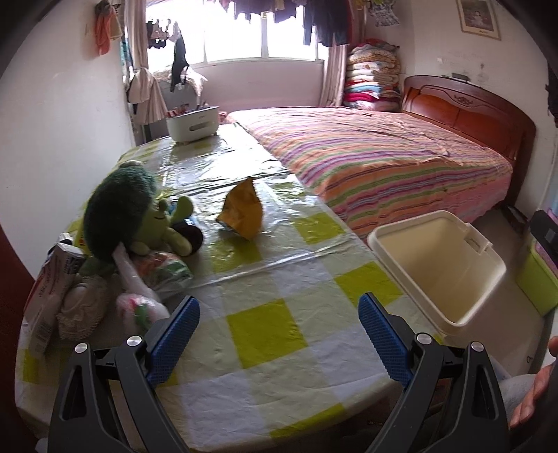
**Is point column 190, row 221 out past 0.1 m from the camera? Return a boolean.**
True

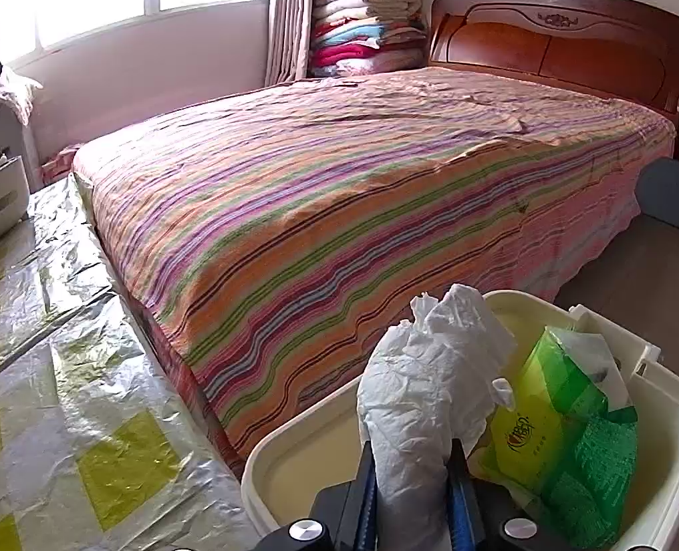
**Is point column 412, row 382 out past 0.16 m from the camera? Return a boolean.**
False

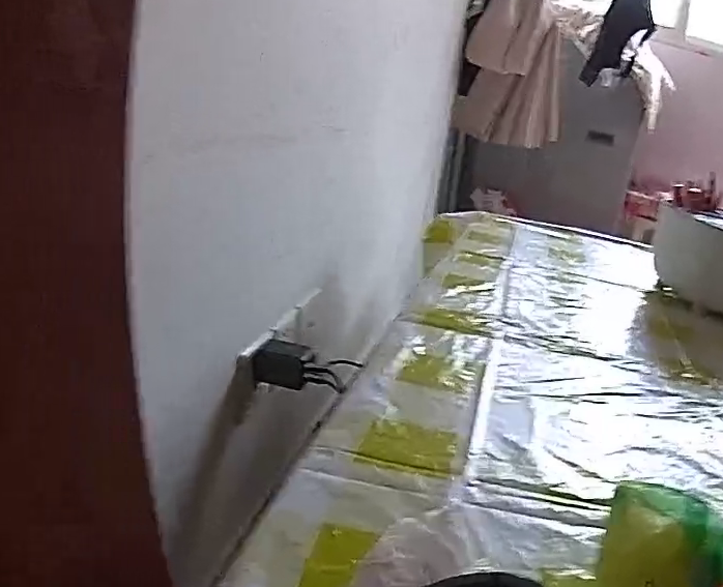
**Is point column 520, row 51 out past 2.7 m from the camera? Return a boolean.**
False

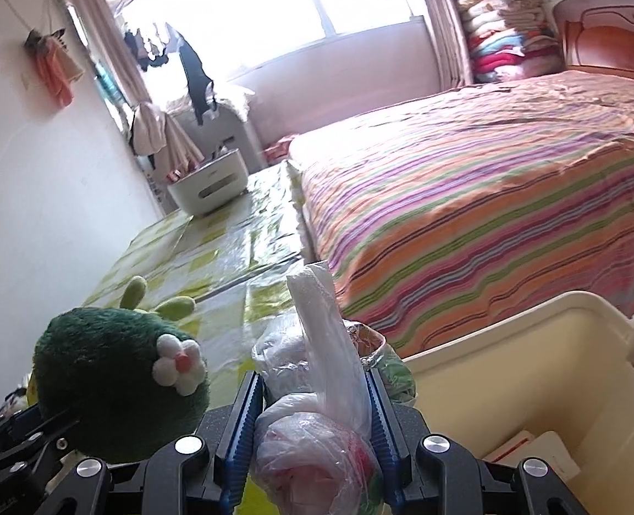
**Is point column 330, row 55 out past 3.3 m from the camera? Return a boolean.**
False

